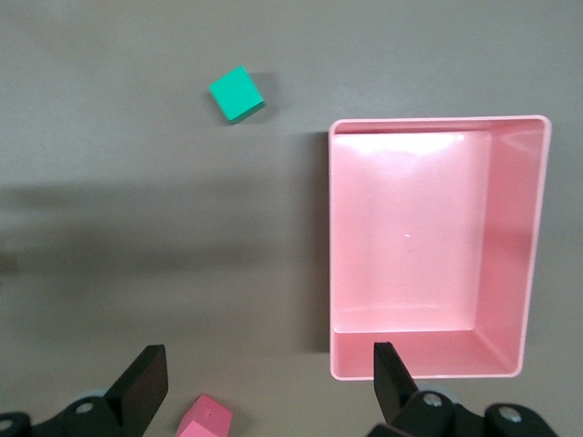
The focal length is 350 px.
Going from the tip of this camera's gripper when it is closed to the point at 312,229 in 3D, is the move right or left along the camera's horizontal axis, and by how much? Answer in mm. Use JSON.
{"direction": "right", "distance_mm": 39}

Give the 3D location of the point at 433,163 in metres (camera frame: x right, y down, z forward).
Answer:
(0.193, -0.078, 0.486)

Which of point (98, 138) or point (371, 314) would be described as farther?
point (371, 314)

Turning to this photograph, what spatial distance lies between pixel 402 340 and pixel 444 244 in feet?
0.505

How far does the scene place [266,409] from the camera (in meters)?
0.572

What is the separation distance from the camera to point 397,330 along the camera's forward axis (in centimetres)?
53.9

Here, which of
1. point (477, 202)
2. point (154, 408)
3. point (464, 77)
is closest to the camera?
point (154, 408)

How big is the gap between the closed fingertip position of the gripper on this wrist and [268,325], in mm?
391

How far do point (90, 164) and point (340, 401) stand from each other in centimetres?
52.4

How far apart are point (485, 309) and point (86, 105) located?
0.628 m

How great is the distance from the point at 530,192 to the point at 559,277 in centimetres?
20.2

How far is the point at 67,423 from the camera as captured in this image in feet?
0.317

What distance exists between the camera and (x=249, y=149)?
0.487 m

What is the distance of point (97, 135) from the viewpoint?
48.3 cm

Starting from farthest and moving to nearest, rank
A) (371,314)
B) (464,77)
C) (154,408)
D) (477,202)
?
(371,314) → (477,202) → (464,77) → (154,408)

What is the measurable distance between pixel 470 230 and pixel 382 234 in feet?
0.418

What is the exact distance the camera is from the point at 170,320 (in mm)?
540

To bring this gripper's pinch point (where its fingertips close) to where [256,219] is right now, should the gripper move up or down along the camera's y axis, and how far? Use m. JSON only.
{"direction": "up", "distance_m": 0.060}

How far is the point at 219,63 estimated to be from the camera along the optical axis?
463 mm

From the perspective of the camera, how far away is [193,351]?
21.69 inches

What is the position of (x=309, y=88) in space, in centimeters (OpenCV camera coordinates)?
(2.1, -17.5, 46.9)

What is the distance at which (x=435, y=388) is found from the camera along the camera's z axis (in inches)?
22.16

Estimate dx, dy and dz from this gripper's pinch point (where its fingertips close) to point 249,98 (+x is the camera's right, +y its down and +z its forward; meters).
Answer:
(-0.043, -0.206, 0.259)

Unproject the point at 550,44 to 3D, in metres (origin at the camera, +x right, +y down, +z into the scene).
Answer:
(0.335, -0.229, 0.456)

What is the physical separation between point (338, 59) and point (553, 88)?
29.1 centimetres

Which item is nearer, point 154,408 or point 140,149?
point 154,408
